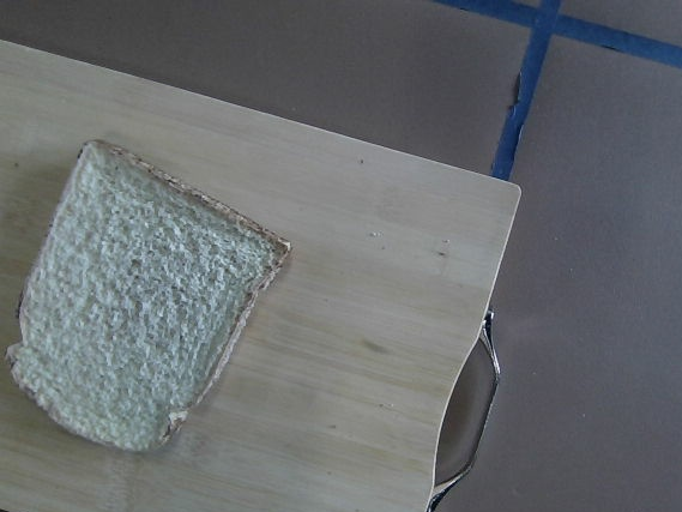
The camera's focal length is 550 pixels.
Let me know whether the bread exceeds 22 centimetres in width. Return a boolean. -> false
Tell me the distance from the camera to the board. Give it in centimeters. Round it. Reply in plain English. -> The board sits about 29 centimetres away.
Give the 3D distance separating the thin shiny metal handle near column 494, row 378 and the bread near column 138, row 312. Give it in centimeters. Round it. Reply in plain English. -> Best guess: 19 centimetres.
